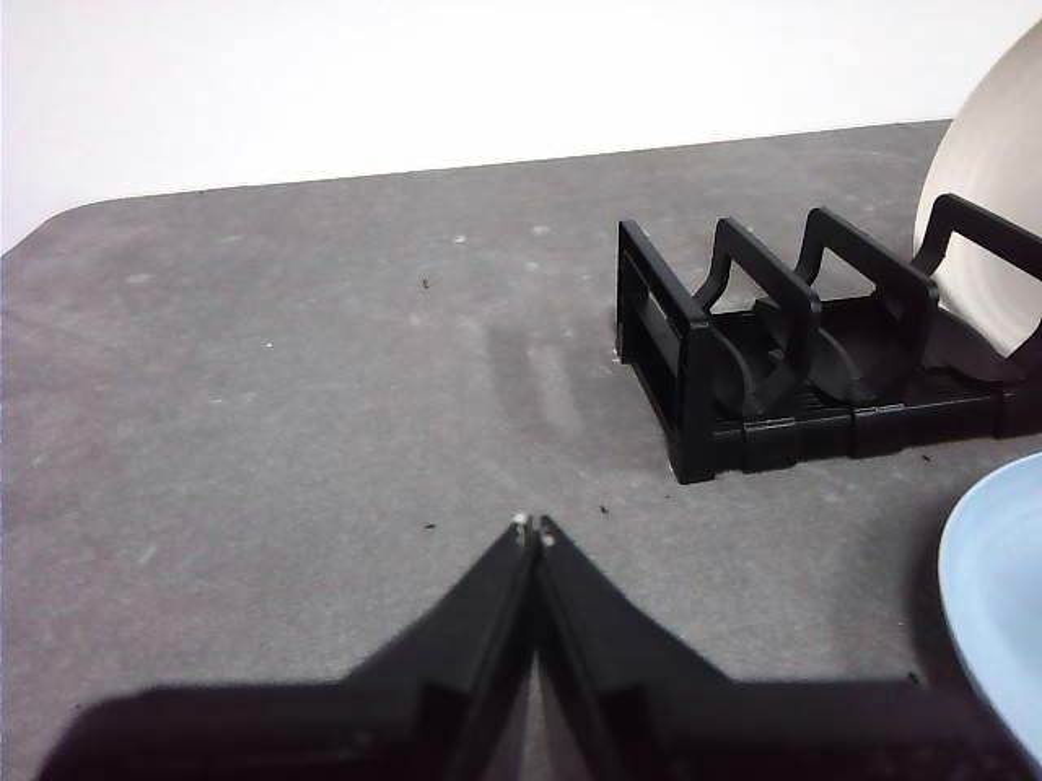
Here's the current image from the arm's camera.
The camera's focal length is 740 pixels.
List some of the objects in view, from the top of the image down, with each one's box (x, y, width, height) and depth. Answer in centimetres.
1. white plate: [915, 23, 127, 332], 40.1 cm
2. black dish rack: [617, 194, 425, 289], 31.9 cm
3. light blue plate: [938, 452, 104, 321], 26.4 cm

